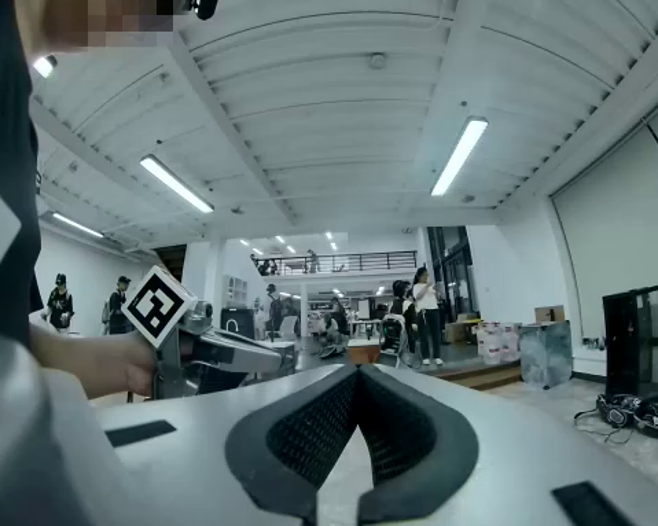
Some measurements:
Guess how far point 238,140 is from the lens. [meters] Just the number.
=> 1.88
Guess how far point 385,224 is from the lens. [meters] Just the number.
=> 3.56
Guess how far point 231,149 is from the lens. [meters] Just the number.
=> 1.84
